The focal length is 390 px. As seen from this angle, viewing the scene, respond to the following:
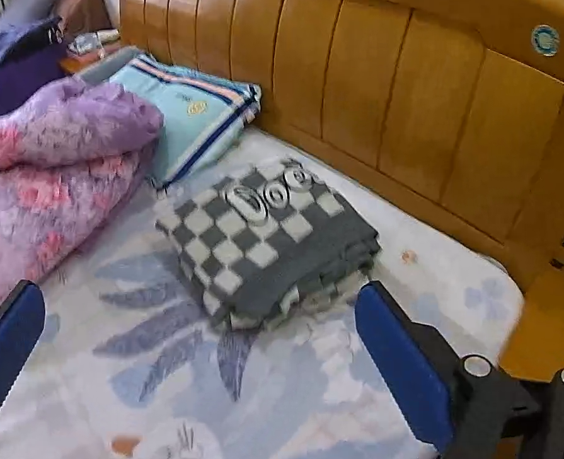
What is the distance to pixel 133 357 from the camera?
654mm

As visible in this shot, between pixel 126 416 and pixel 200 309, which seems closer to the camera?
pixel 126 416

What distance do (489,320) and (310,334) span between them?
0.37 metres

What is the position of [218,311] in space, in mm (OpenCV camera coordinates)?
(-110, 151, 696)

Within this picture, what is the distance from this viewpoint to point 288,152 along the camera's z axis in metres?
1.05

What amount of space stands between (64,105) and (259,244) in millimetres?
533

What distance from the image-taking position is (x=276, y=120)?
1.05 metres

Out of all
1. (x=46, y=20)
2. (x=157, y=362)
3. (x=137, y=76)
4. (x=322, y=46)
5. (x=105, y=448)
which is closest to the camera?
(x=105, y=448)

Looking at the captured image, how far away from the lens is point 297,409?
0.61 metres

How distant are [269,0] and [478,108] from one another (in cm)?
58.5

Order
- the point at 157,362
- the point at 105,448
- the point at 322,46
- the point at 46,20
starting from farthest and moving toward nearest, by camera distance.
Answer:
the point at 46,20
the point at 322,46
the point at 157,362
the point at 105,448

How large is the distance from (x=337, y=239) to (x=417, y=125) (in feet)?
0.97

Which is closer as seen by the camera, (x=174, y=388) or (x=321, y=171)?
(x=174, y=388)

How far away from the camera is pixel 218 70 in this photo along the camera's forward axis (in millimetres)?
1118

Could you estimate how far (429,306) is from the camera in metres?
0.73

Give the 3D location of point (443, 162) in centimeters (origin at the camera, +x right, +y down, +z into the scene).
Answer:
(34.4, -12.6, 76.3)

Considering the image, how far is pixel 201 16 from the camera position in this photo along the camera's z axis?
1061mm

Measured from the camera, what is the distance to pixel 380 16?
28.04 inches

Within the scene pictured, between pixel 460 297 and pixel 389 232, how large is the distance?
22.2 cm

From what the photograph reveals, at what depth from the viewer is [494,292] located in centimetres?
72.8

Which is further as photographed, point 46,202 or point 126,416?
point 46,202

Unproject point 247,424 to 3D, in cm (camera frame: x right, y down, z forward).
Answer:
(-4.0, 32.3, 58.6)

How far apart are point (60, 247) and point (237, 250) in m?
0.38
